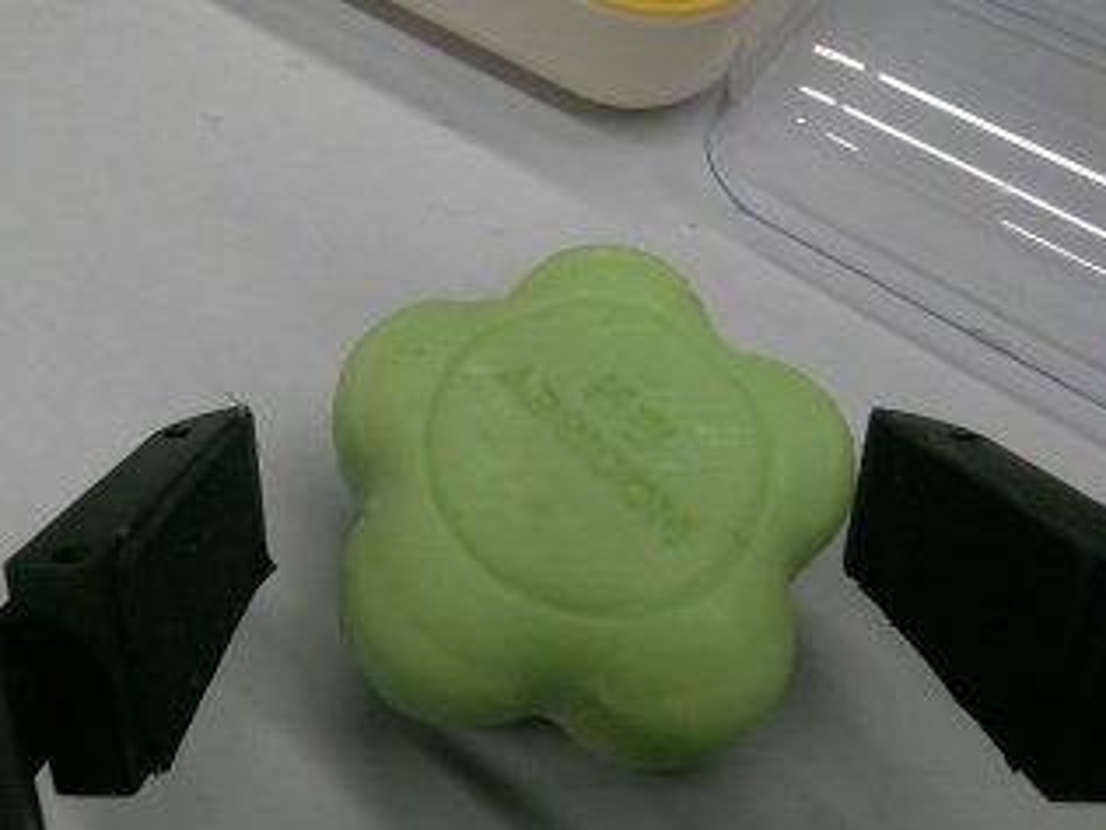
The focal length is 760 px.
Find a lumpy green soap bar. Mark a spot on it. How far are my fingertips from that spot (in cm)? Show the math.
Where the fingertips would meet: at (548, 464), depth ≈ 11.2 cm
Lumpy green soap bar: at (596, 464), depth ≈ 8.3 cm
Ahead = object depth - fingertip depth = 8.3 - 11.2 = -2.9 cm
Right of the fingertips ≈ 0.3 cm
Down from the fingertips ≈ -0.2 cm
Distance = sqrt(ahead^2 + right^2 + down^2) = sqrt((-2.9)^2 + 0.3^2 + (-0.2)^2) = 2.9 cm
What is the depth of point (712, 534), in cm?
8.1
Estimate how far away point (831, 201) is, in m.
0.15
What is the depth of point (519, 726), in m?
0.10
